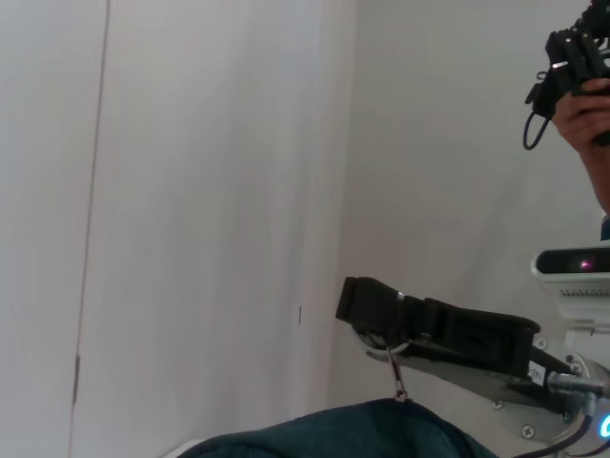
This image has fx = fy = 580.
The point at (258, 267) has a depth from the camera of 99 cm.
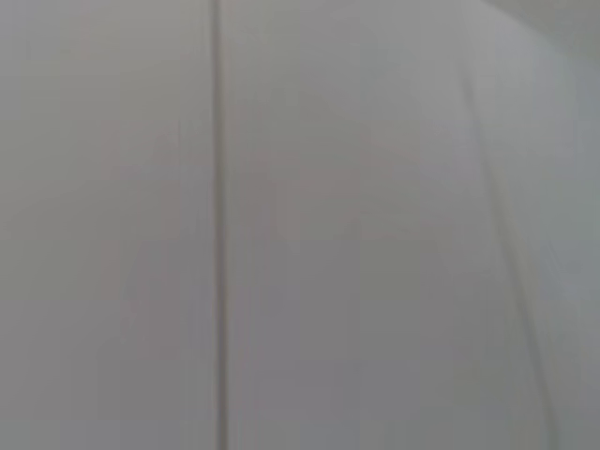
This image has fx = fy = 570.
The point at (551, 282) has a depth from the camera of 71 cm.
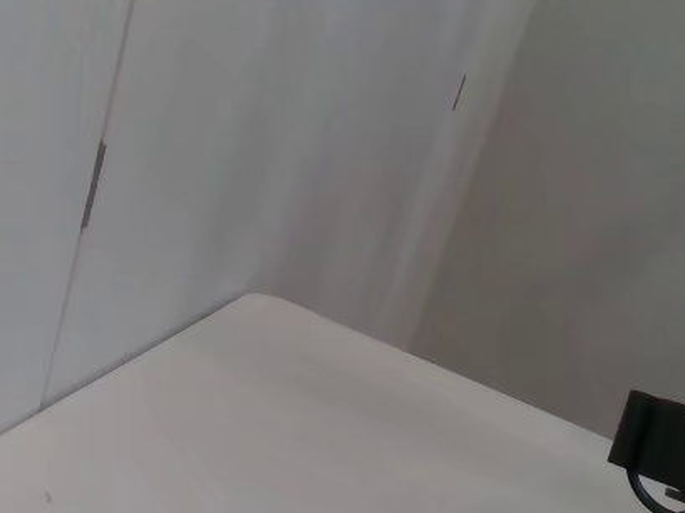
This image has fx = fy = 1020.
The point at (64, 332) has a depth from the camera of 52 cm.
